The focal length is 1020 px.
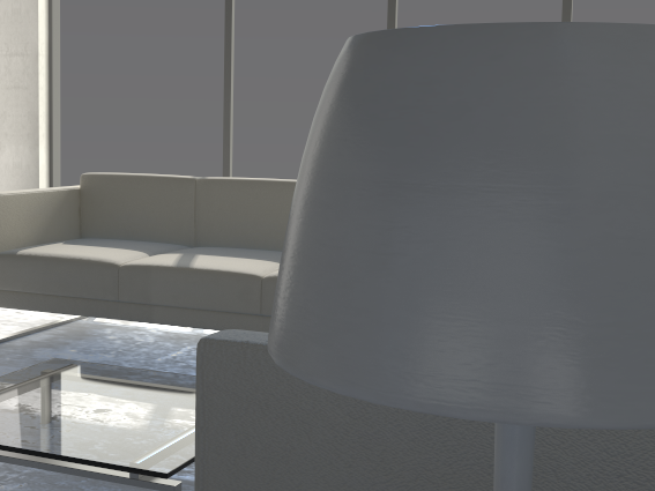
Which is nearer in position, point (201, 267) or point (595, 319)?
point (595, 319)

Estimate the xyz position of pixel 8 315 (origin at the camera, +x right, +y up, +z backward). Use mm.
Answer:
(-1436, -318, -4529)

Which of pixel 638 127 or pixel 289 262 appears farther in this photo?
pixel 289 262

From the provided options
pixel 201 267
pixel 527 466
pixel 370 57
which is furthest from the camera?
pixel 201 267

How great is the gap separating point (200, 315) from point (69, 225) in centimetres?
106

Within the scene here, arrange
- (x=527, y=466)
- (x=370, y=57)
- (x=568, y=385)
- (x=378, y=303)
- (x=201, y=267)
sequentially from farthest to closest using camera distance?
(x=201, y=267) > (x=527, y=466) > (x=370, y=57) > (x=378, y=303) > (x=568, y=385)

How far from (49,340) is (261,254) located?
940 mm

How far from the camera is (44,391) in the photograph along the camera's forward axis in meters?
2.56

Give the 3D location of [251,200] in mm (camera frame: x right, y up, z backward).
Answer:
(-309, 182, -4129)

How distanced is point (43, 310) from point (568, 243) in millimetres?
3496

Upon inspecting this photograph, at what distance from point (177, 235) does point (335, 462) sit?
121 inches

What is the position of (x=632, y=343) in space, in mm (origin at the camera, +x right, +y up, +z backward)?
(159, -51, -551)

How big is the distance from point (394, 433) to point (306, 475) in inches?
5.2

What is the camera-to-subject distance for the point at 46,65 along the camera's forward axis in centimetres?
658

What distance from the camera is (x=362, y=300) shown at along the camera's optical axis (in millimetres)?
593

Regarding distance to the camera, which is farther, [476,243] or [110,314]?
[110,314]

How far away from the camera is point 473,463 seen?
1.22m

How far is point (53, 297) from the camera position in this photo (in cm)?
380

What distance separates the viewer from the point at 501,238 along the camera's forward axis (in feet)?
1.83

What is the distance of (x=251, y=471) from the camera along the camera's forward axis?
52.1 inches

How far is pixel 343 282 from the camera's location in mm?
604

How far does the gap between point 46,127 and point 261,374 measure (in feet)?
18.6

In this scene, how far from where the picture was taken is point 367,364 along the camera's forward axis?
0.59m
